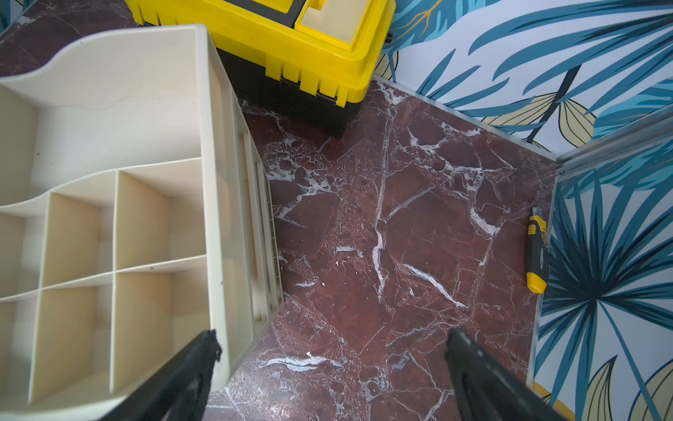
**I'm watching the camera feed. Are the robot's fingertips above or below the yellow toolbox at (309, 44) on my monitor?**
below

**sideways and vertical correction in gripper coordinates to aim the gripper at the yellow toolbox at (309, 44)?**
left 3.0 cm and up 12.6 cm

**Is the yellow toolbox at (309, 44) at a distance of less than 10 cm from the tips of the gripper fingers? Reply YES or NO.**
NO

